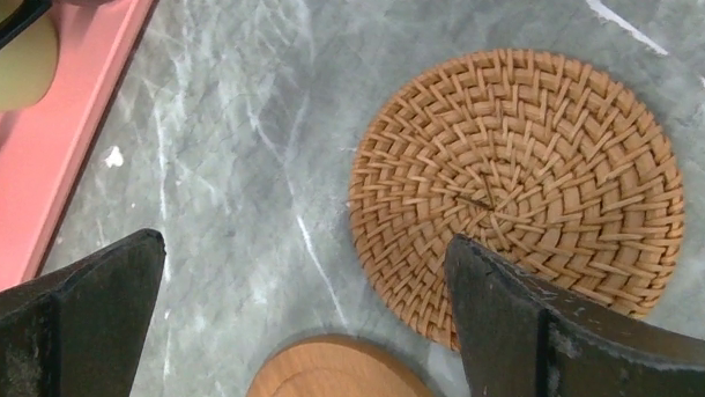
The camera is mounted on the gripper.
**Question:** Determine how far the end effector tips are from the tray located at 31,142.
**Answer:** 8.4 inches.

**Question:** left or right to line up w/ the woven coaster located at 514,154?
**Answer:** Right.

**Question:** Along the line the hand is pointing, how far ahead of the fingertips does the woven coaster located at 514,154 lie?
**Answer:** 0.8 inches.

